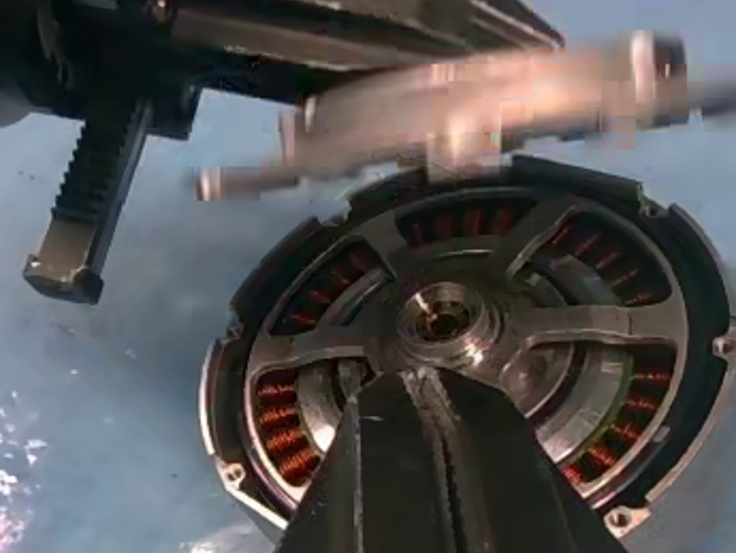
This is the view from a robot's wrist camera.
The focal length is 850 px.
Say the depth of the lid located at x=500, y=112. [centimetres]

about 12.7 centimeters

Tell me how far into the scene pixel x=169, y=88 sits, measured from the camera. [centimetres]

about 15.4 centimeters

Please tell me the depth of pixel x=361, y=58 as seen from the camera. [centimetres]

about 14.1 centimeters

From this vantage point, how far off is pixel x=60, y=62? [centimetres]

about 15.1 centimeters

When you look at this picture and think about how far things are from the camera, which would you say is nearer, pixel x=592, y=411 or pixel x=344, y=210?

pixel x=592, y=411

